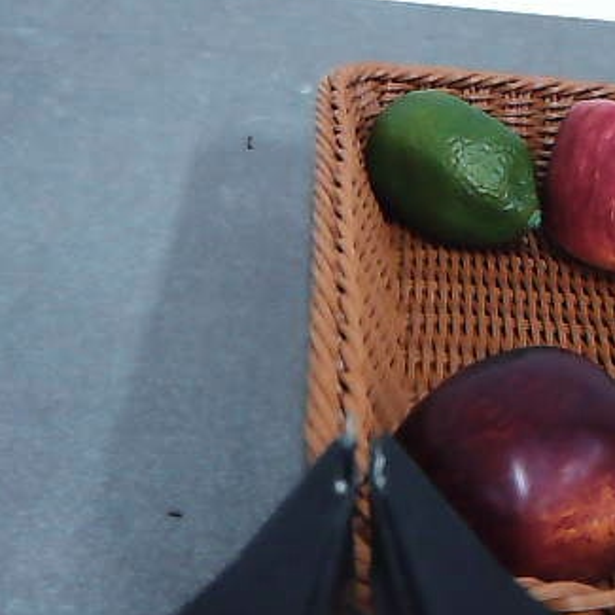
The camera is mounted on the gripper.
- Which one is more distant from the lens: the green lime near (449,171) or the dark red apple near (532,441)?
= green lime
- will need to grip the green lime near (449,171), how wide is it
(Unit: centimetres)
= 8
